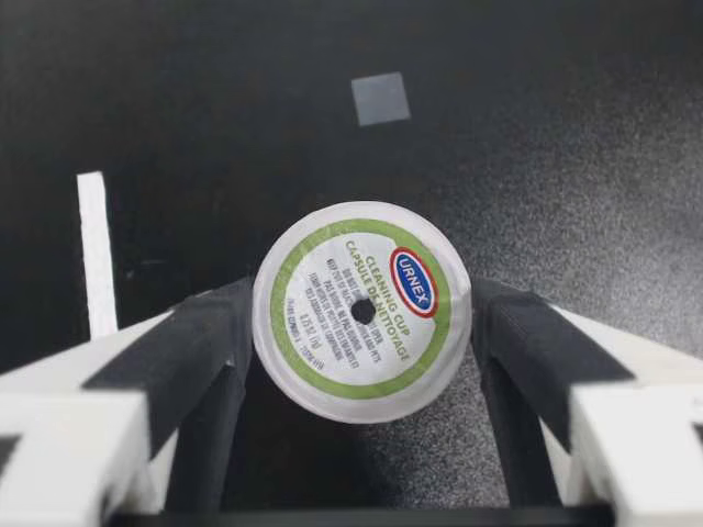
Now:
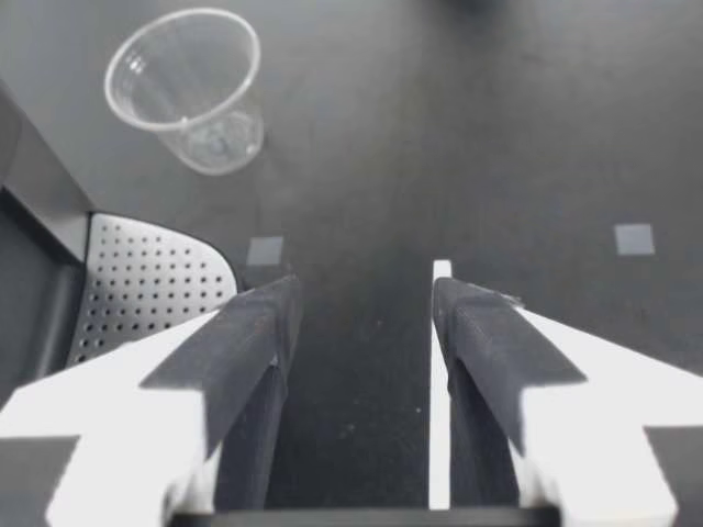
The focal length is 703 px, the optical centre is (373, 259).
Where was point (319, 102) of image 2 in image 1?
out of view
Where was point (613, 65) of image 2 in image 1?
out of view
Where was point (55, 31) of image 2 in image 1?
out of view
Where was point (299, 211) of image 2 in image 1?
out of view
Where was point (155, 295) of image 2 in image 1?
out of view
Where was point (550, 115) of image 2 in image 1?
out of view
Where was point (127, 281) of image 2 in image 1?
out of view
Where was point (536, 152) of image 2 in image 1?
out of view
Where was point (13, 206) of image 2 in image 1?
out of view
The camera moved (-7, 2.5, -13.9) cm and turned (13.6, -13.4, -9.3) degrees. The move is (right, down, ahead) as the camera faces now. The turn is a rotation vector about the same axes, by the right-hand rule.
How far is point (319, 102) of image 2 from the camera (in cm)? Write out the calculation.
Match in image 1: out of view, so can't triangulate
Estimated depth ≈ 46.8 cm
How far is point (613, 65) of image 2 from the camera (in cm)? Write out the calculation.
Match in image 1: out of view, so can't triangulate
Estimated depth ≈ 44.6 cm
